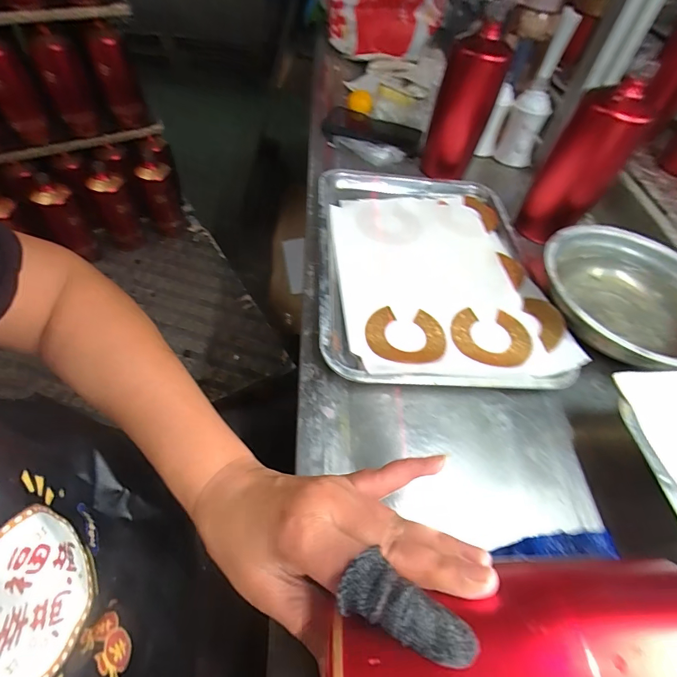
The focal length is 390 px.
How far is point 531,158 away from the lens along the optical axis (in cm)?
66.2

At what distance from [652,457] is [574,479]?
68 millimetres

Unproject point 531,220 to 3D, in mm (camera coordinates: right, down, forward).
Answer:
(259, -158, 522)

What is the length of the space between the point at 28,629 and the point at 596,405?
46.8 centimetres

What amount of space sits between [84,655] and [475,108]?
26.83 inches

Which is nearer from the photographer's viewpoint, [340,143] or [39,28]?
[340,143]

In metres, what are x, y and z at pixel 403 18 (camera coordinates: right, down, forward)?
(0.148, -0.722, 0.880)

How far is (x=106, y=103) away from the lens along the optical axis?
889 millimetres

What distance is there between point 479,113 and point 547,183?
0.154 metres

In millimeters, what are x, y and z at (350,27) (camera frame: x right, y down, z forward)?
(28, -724, 906)

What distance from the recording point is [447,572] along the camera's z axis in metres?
0.180

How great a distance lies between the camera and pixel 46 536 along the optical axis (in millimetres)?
208

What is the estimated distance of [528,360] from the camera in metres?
0.394

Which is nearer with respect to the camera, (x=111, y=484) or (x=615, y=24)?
(x=111, y=484)

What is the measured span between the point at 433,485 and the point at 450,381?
9.2 centimetres

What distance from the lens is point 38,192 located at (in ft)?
2.709

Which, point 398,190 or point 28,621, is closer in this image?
point 28,621

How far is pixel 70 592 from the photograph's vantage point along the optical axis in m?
0.219

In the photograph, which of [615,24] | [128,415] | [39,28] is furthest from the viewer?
[39,28]

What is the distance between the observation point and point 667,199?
0.595 meters

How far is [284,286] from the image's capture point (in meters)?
1.222

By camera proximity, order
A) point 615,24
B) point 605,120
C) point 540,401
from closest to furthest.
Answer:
point 540,401, point 605,120, point 615,24

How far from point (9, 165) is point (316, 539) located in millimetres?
1093
